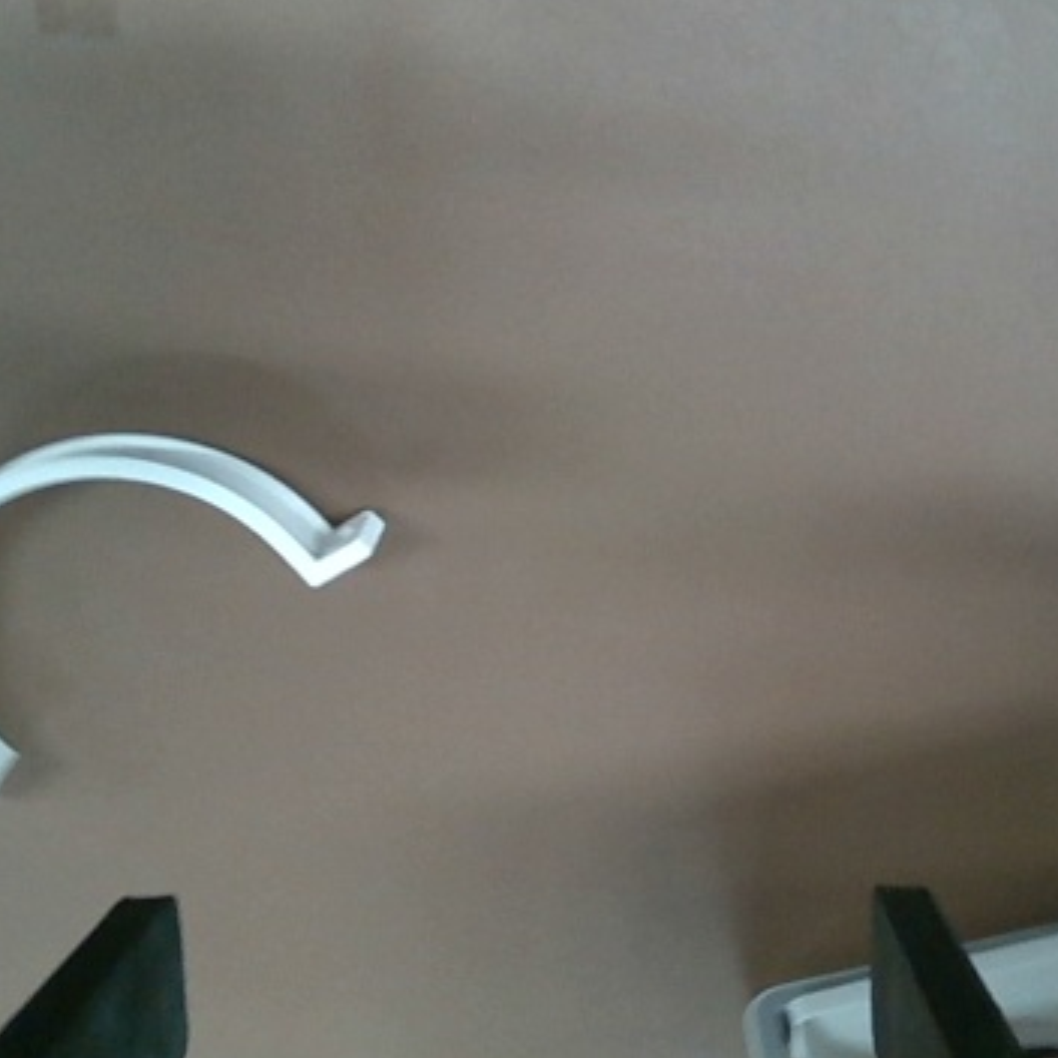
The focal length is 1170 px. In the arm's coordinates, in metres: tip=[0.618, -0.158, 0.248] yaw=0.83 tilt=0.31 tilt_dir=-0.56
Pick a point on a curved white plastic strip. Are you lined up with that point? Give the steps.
Curved white plastic strip: at (320, 548)
Where the gripper would land: (533, 376)
Error right in the picture ≈ -0.075 m
Error up in the picture ≈ -0.054 m
Picture right, in the arm's axes = (cos(yaw), sin(yaw)) = (cos(0.83), sin(0.83)) = (0.675, 0.738)
Picture up, in the arm's axes = (-sin(yaw), cos(yaw)) = (-0.738, 0.675)
Move = error right × picture right + error up × picture up = -0.075 × (0.675, 0.738) + (-0.054) × (-0.738, 0.675) = (-0.011, -0.092) m
Goal = tip + move = (0.618, -0.158) + (-0.011, -0.092) = (0.607, -0.250) m
Distance to move = √((-0.011)² + (-0.092)²) = 0.093 m
Lined up (within 0.02 m)? 0.093 ≥ 0.02, so no
